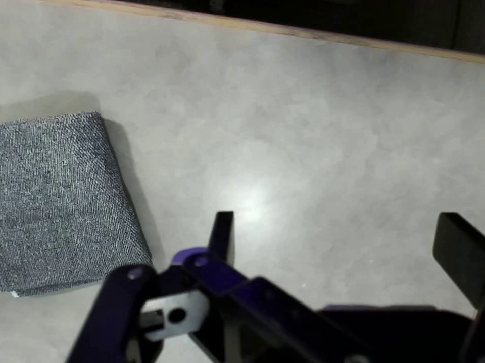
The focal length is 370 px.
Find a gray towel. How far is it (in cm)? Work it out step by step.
Location: (33, 173)
Edge pixels: (15, 121), (72, 286)
Apparent span = √((72 - 15)² + (286 - 121)²) = 175 px
Actual span ≈ 24.4 cm
Depth = focal length × actual span / apparent span = 370 × 24.4 / 175 = 51.6 cm
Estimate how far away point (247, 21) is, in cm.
48.1
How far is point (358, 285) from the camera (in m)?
0.661
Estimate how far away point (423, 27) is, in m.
1.313
